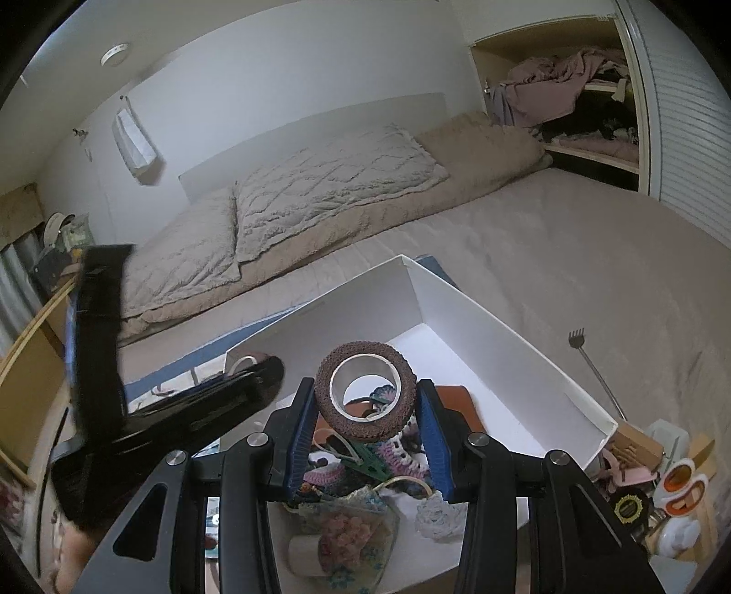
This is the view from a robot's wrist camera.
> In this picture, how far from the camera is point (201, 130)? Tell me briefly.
The depth of point (201, 130) is 780 mm.
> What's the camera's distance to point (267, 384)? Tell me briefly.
Point (267, 384) lies at roughly 181 mm from the camera.
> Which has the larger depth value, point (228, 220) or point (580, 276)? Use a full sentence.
Of point (228, 220) and point (580, 276), the more remote from the camera is point (228, 220).
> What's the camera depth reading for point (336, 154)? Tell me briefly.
The distance from the camera to point (336, 154) is 812 mm.
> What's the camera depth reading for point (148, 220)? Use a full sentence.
The distance from the camera to point (148, 220) comes out to 895 mm.
